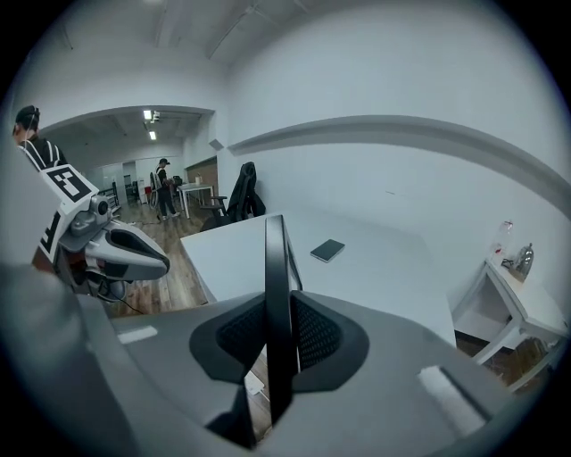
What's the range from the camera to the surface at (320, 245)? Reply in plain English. About 0.53m.
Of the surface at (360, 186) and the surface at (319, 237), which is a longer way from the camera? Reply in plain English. The surface at (360, 186), by depth.
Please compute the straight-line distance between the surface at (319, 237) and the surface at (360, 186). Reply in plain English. 0.66m
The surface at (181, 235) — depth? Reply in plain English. That's 2.24m.
